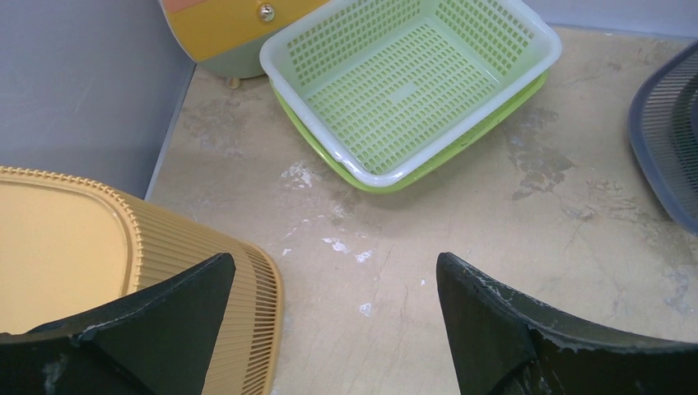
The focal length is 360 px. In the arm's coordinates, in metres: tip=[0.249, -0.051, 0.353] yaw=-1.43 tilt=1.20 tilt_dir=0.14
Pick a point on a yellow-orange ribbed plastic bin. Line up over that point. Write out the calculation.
Yellow-orange ribbed plastic bin: pixel (73, 222)
Going straight down, the gripper lands at: (347, 310)
Gap right in the picture ≈ -0.151 m
Gap up in the picture ≈ 0.028 m
Picture right, in the arm's axes = (cos(yaw), sin(yaw)) = (cos(-1.43), sin(-1.43)) = (0.140, -0.990)
Picture up, in the arm's axes = (-sin(yaw), cos(yaw)) = (0.990, 0.140)
Move = gap right · picture right + gap up · picture up = -0.151 · (0.140, -0.990) + 0.028 · (0.990, 0.140) = (0.007, 0.153) m
Goal = tip + move = (0.249, -0.051) + (0.007, 0.153) = (0.256, 0.102) m
Distance to move = √(0.007² + 0.153²) = 0.153 m
Already lined up (within 0.02 m)? 0.153 ≥ 0.02, so no
